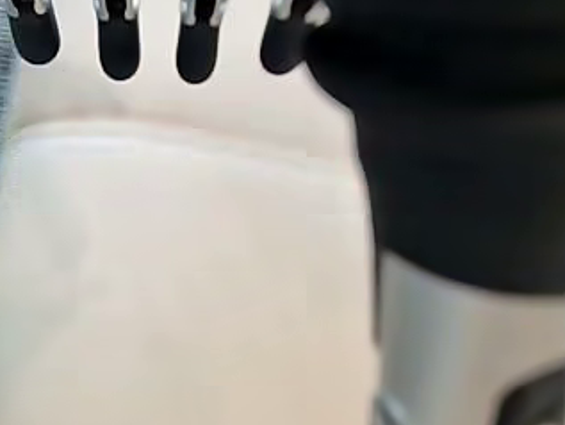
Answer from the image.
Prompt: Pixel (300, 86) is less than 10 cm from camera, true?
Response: no

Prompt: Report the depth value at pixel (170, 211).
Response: That's 24.5 cm.

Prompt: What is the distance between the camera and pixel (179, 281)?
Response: Close to 24.3 cm.

